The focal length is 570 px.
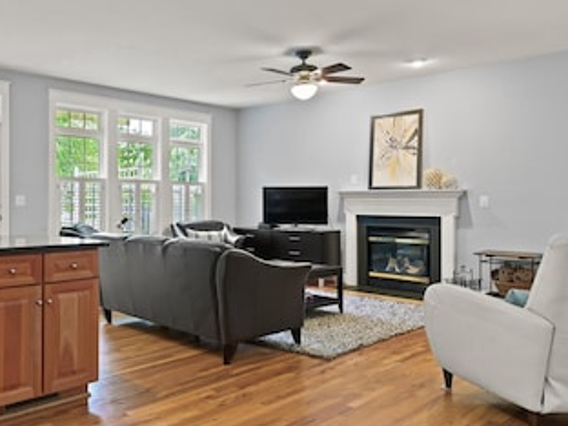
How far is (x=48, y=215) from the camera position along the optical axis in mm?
6577

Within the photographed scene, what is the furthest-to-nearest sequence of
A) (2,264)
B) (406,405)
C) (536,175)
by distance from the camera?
(536,175) → (406,405) → (2,264)

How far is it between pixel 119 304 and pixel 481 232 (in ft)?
13.5

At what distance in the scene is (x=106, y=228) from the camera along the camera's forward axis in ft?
24.4

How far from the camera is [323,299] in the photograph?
563 centimetres

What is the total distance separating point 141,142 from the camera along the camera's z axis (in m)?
7.89

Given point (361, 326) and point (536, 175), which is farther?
point (536, 175)

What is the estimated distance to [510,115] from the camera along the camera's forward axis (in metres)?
6.57

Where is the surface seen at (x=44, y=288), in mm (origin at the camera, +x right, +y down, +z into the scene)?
(-1313, 414, 2984)

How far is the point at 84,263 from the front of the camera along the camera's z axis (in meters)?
3.20

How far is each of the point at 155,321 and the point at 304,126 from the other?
14.7 feet

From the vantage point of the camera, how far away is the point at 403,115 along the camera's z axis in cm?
737

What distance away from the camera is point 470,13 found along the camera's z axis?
480cm

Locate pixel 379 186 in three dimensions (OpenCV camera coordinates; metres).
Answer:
(1.19, -0.35, 7.56)

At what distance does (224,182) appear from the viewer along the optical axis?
9.09 meters

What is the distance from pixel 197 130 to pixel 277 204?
178 centimetres

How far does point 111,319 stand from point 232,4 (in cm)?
313

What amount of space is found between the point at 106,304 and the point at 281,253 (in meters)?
3.21

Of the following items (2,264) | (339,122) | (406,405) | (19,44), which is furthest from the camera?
(339,122)

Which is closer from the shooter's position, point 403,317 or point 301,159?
point 403,317

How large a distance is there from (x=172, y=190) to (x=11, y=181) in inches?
102

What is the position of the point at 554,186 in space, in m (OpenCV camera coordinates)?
(2.73, -0.28, 6.29)
